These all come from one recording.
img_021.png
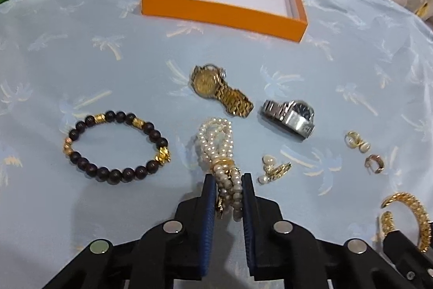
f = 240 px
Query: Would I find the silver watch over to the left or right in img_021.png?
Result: right
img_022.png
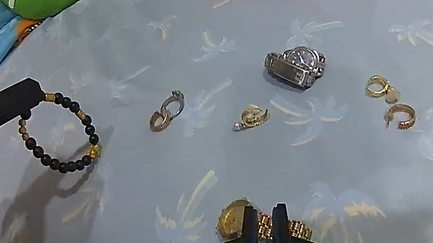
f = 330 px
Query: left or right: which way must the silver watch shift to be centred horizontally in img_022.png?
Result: left
